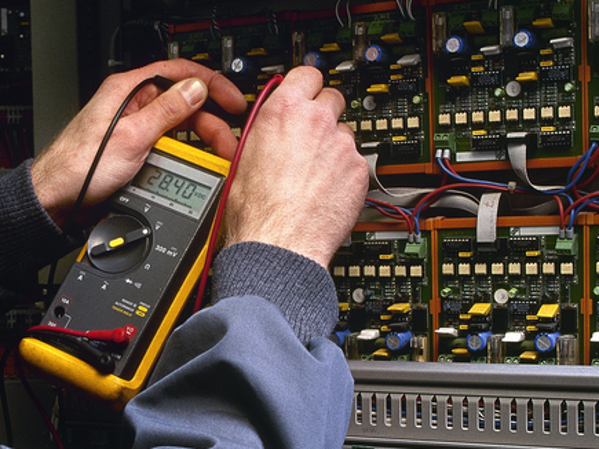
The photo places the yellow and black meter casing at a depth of 93.9 cm.
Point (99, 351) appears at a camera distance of 91.4 cm.
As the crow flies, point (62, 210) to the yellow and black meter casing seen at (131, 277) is 6.6 cm.
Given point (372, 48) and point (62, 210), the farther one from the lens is point (372, 48).
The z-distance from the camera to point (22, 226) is 91.2 cm.
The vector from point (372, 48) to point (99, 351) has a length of 36.4 cm.
